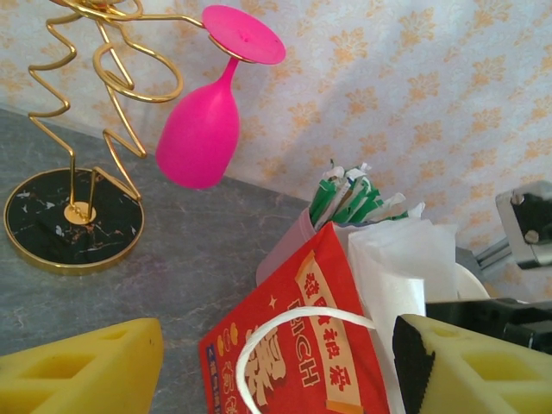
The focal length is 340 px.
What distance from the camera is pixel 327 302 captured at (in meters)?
0.222

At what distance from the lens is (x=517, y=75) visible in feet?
1.687

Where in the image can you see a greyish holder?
(289, 246)

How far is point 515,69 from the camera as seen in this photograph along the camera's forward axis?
50.7cm

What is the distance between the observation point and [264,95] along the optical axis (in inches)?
20.86

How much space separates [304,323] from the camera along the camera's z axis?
0.238 m

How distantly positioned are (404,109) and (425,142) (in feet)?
0.293

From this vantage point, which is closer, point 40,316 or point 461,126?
point 40,316

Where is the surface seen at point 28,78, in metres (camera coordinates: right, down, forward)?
(-0.359, -0.190, 0.495)

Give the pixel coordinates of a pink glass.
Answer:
[200,133]

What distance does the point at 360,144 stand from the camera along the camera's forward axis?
607mm

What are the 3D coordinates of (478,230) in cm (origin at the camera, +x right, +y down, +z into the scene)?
(49.4, 5.5, 80.5)

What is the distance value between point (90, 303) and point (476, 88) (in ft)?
2.054

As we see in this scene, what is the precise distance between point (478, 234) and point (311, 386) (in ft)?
2.496

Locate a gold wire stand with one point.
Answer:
(52, 220)

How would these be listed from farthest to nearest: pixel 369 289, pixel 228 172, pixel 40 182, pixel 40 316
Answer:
pixel 228 172
pixel 40 182
pixel 40 316
pixel 369 289

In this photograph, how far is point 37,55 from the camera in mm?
471

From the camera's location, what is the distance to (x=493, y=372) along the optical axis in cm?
7.0

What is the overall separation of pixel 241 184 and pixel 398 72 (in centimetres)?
31.8

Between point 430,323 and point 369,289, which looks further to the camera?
point 369,289
